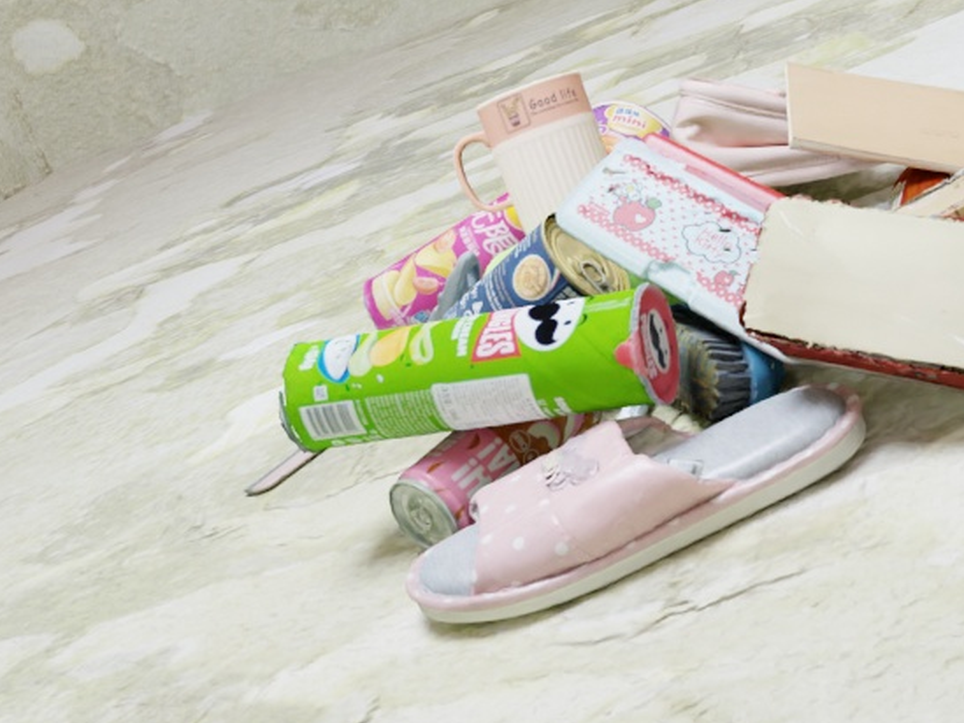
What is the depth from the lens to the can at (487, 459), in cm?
100.3
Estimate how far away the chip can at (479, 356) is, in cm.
96.0
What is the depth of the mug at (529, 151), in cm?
122.4
